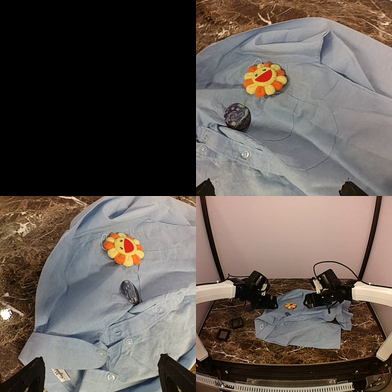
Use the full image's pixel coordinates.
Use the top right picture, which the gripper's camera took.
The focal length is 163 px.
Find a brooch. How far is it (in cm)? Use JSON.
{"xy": [264, 79], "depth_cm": 25.4}
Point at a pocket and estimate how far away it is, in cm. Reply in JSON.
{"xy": [311, 133], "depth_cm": 21.3}
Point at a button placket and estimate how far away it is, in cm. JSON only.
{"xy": [231, 148], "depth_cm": 23.3}
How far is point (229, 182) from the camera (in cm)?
21.3
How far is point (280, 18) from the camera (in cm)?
30.9
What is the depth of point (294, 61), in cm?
25.7
